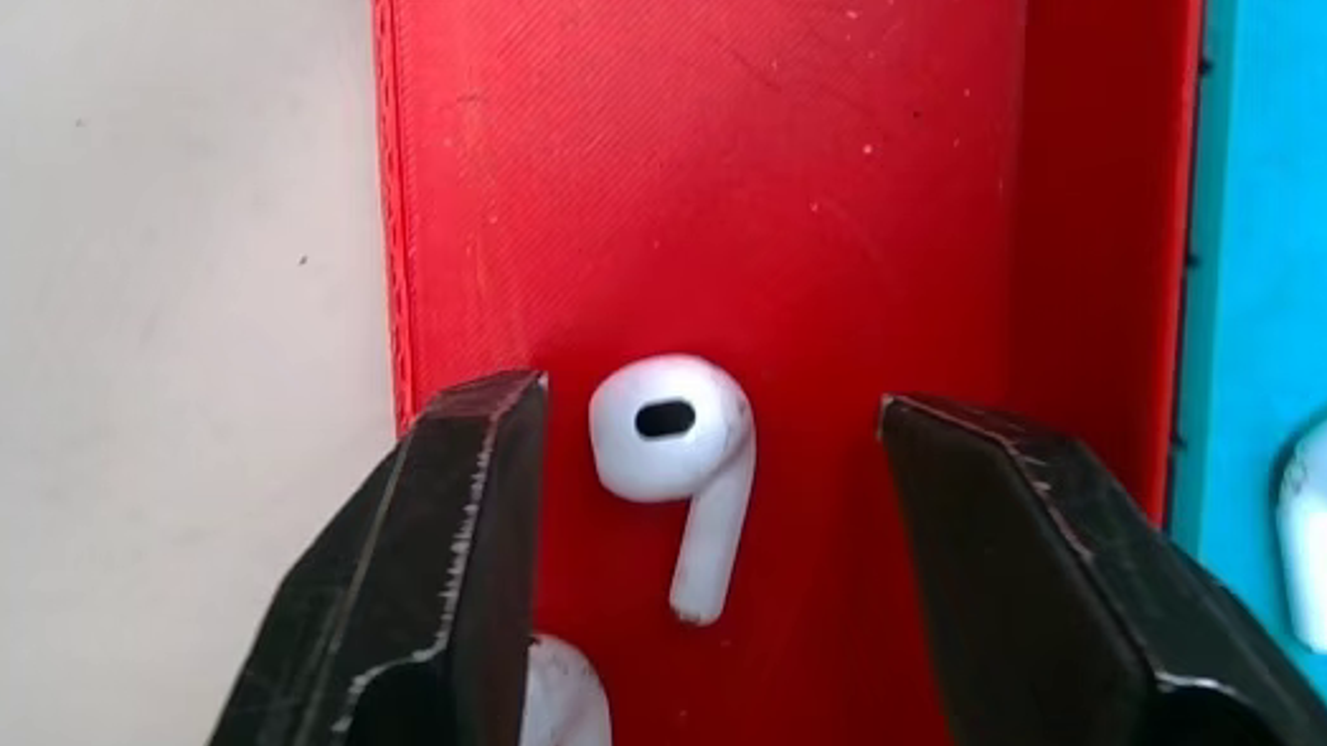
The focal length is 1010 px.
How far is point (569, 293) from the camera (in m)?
0.11
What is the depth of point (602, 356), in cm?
10.8
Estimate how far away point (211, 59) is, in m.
0.10
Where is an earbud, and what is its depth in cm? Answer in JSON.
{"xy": [673, 432], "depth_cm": 10.1}
